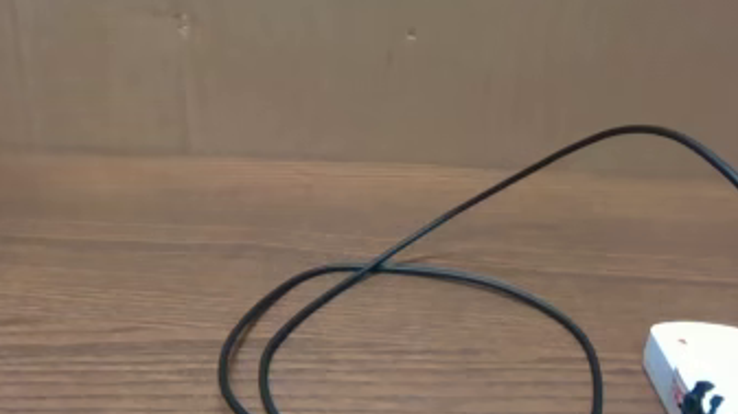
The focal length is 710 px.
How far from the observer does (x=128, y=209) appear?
54.1 cm

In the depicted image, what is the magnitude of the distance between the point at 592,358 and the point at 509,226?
6.04 inches

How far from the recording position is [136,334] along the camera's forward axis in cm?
40.6

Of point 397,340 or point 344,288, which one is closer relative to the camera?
point 397,340

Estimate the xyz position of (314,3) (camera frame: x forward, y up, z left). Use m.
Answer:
(0.580, 0.168, 0.046)

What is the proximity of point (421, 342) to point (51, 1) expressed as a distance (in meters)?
0.429

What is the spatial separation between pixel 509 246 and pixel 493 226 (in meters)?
0.030

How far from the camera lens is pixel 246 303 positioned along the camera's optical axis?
1.437 feet

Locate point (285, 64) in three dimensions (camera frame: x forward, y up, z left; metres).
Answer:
(0.603, 0.122, 0.072)

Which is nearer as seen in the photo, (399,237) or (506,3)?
(399,237)

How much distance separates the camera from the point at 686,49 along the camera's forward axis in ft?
1.933

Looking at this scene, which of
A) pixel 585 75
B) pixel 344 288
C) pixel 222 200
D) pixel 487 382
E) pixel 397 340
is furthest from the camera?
pixel 585 75

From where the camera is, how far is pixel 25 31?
1.953 ft

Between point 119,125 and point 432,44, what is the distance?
0.946ft

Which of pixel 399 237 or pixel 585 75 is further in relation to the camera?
pixel 585 75

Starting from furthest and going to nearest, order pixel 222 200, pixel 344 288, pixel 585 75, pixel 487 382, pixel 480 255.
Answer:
pixel 585 75 → pixel 222 200 → pixel 480 255 → pixel 344 288 → pixel 487 382

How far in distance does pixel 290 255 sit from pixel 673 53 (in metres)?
0.355

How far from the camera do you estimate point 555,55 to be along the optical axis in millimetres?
595

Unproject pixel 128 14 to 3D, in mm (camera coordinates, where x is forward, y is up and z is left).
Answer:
(587, 164, 205)

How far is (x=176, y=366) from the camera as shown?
38.2 cm

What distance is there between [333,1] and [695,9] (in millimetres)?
286

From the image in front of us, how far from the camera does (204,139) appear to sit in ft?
2.086

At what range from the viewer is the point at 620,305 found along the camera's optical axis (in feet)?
1.495
